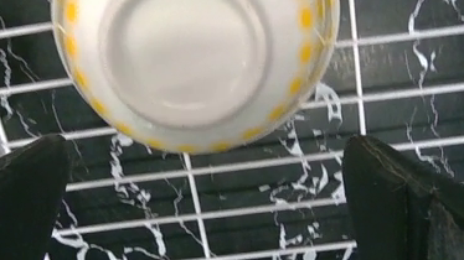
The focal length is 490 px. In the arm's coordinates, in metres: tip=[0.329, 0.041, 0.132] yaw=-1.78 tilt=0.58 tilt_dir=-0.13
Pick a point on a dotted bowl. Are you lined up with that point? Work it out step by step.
Dotted bowl: pixel (196, 3)
Spot straight below the gripper: (209, 120)
Offset right in the image ≈ -0.003 m
Offset up in the image ≈ 0.040 m
Image right, in the arm's axes = (cos(yaw), sin(yaw)) = (cos(-1.78), sin(-1.78)) = (-0.208, -0.978)
Image up, in the arm's axes = (-sin(yaw), cos(yaw)) = (0.978, -0.208)
Move = offset right * image right + offset up * image up = -0.003 * (-0.208, -0.978) + 0.040 * (0.978, -0.208) = (0.040, -0.005) m
Target = tip + move = (0.329, 0.041) + (0.040, -0.005) = (0.369, 0.036) m
Distance to move = sqrt(0.040^2 + (-0.005)^2) = 0.040 m
Lined up (within 0.02 m)? 0.040 >= 0.02, so no
